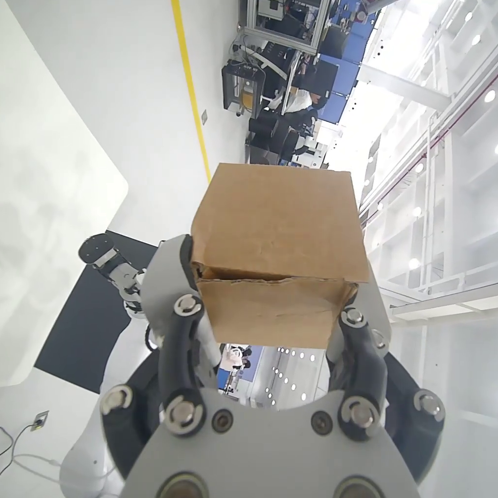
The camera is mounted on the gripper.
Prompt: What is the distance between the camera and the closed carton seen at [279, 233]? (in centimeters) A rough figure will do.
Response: about 11 centimeters

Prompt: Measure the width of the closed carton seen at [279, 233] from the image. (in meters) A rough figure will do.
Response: about 0.07 meters

